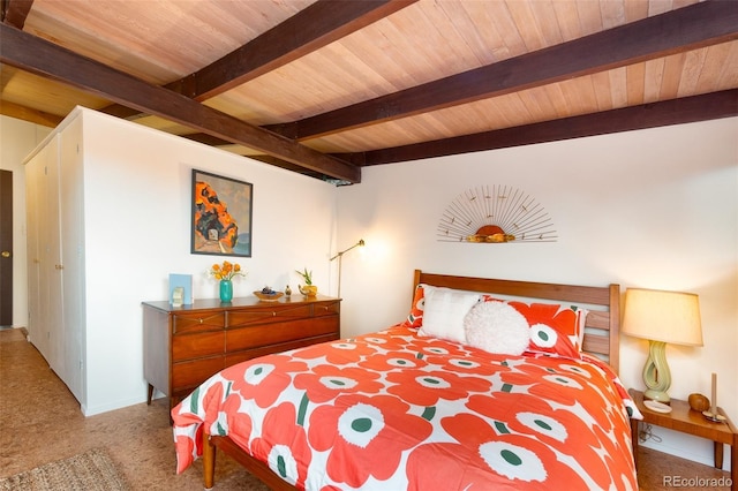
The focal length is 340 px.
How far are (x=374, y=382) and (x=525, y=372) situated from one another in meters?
0.91

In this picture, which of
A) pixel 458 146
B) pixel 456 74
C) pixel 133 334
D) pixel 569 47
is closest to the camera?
pixel 569 47

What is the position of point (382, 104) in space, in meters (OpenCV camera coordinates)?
(0.10, -1.07, 2.58)

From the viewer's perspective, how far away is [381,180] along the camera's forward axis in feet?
13.2

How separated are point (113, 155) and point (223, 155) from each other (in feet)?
2.97

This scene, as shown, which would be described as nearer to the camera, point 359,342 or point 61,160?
point 359,342

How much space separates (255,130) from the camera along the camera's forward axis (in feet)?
10.0

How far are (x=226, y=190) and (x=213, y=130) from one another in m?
0.77

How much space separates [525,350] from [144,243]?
10.1 ft

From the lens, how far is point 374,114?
2633mm

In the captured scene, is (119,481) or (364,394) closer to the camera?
(364,394)

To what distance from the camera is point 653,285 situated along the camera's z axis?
8.10 ft

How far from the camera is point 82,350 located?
2.58 meters

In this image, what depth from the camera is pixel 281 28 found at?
180 cm

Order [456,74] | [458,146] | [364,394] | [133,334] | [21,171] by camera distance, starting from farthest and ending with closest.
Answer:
[21,171] > [458,146] > [133,334] > [456,74] > [364,394]

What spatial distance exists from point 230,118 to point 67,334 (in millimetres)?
2284

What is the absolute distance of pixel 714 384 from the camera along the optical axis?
200 cm

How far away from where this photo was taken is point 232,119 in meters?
2.87

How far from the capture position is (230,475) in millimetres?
1953

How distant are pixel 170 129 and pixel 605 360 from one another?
4.92 m

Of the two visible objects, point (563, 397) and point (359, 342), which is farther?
point (359, 342)

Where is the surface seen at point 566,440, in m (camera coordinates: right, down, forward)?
(0.69, 0.68, 1.20)

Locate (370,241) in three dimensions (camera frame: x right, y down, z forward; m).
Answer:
(0.02, -0.05, 4.10)
